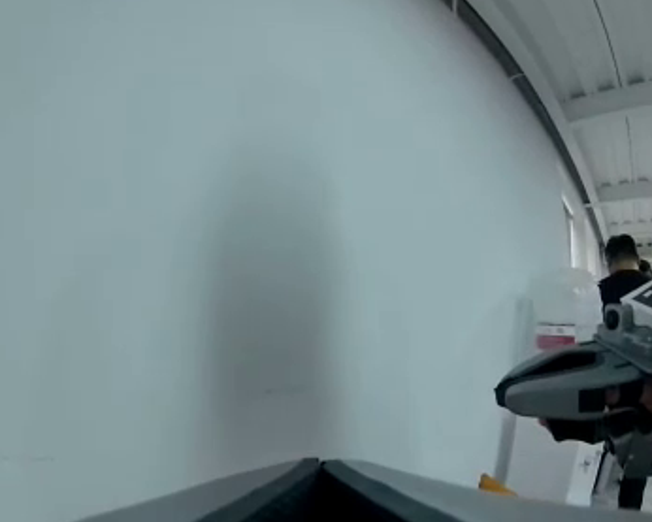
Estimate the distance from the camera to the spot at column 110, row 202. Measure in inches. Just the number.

14.0

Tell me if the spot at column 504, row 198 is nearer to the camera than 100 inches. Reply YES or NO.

YES

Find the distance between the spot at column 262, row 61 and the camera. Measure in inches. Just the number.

21.4

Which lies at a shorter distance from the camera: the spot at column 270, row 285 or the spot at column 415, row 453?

spot at column 270, row 285

